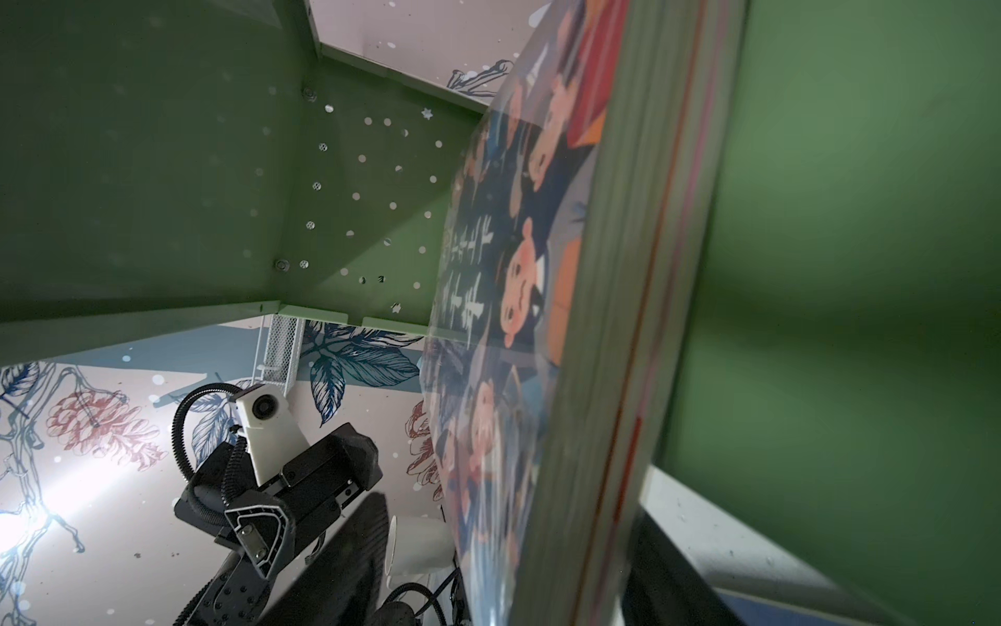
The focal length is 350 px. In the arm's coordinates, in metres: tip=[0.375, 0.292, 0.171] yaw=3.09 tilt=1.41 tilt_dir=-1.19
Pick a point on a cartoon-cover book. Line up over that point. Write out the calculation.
Cartoon-cover book: pixel (516, 220)
Going straight down, the gripper lands at: (494, 508)
Gap right in the picture: about 0.030 m
Gap up in the picture: about 0.074 m
Picture right, in the arm's axes = (cos(yaw), sin(yaw)) = (cos(3.09), sin(3.09)) = (-0.999, 0.052)
Picture up, in the arm's axes = (-sin(yaw), cos(yaw)) = (-0.052, -0.999)
Move = gap right * picture right + gap up * picture up = 0.030 * (-0.999, 0.052) + 0.074 * (-0.052, -0.999) = (-0.034, -0.072) m
Goal = tip + move = (0.375, 0.292) + (-0.034, -0.072) = (0.341, 0.220) m
Length of the move = sqrt((-0.034)^2 + (-0.072)^2) = 0.080 m
Already lined up (within 0.02 m)? 0.080 >= 0.02, so no
